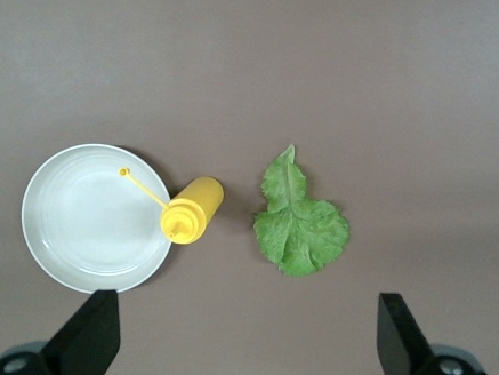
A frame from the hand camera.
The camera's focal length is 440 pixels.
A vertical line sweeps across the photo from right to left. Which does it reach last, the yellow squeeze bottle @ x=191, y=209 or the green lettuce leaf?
The yellow squeeze bottle.
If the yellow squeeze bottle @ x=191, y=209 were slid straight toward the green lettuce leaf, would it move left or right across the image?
Right.
